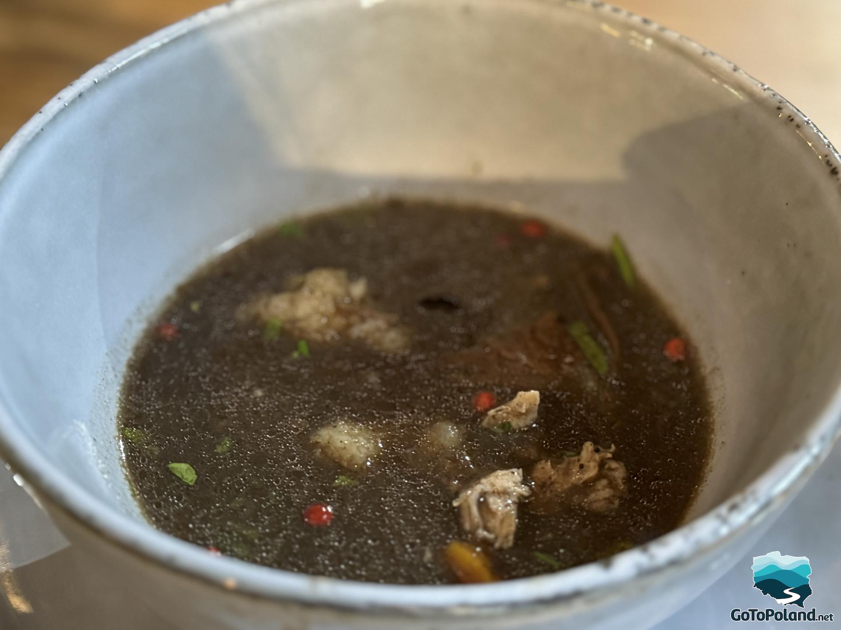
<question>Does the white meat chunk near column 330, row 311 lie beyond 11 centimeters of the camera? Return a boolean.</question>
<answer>True</answer>
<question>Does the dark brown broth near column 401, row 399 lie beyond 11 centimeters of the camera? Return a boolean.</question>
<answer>True</answer>
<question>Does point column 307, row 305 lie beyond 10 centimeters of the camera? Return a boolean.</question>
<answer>True</answer>
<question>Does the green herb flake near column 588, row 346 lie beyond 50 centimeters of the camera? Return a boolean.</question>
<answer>False</answer>
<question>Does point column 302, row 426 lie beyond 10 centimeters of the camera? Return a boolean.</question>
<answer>True</answer>
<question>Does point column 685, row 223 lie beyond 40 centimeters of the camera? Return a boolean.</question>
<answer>False</answer>
